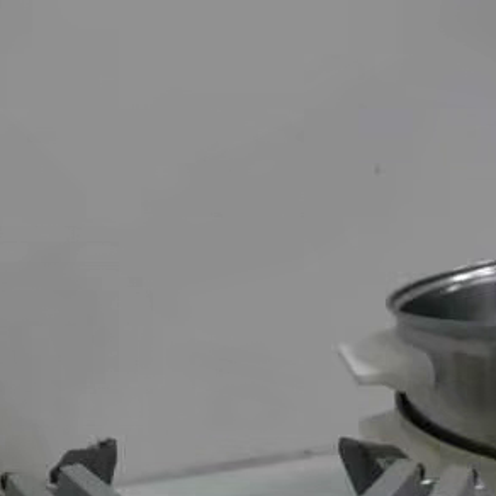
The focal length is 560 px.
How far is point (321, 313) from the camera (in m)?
0.664
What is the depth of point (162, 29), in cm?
63.1
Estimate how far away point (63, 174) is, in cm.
66.6
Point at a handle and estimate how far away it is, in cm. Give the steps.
Position in the image: (389, 364)
Edges: (354, 376), (423, 353)
Span in pixels = √((423 - 354)² + (376 - 353)²) = 73 px
True span ≈ 4.3 cm
Depth = focal length · true span / span in pixels = 560 · 4.3 / 73 = 33.0 cm
